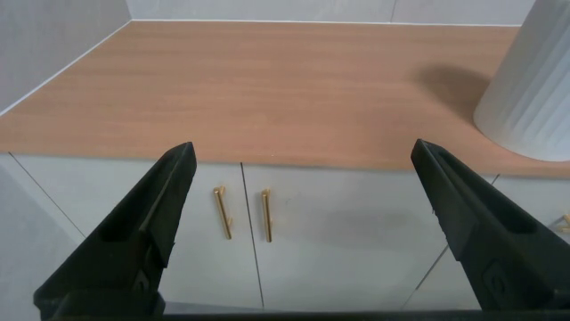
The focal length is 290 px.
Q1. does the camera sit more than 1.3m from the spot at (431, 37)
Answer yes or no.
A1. no

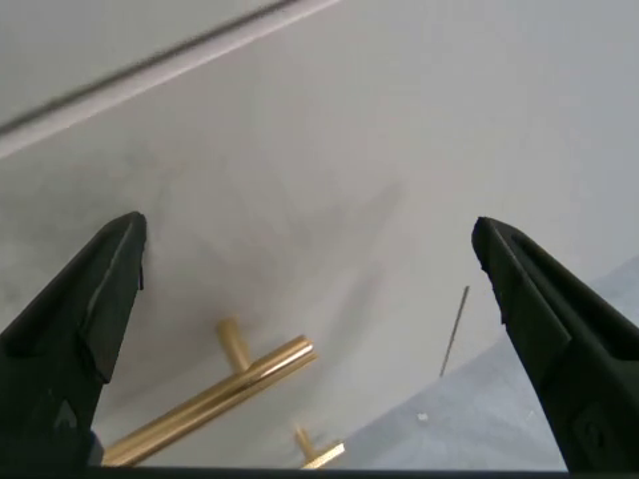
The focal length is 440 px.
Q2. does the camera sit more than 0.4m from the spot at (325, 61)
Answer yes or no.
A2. no

